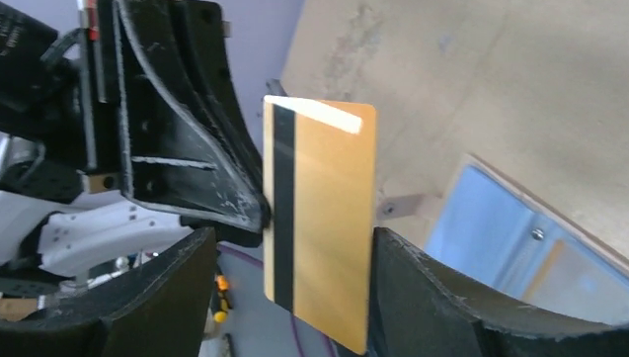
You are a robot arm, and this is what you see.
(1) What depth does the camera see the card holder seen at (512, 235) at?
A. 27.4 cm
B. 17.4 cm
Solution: A
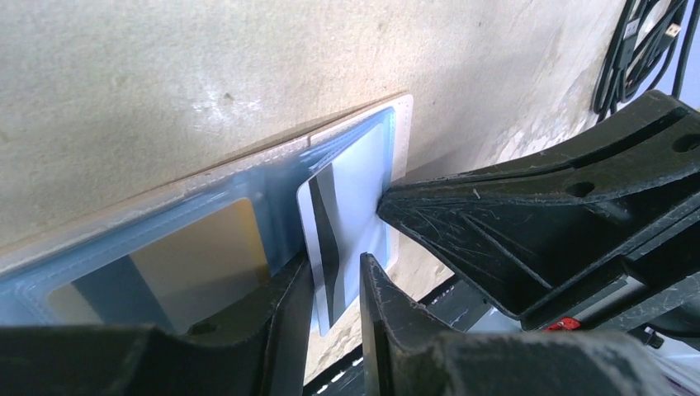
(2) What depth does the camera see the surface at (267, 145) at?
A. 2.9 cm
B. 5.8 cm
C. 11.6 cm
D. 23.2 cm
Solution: C
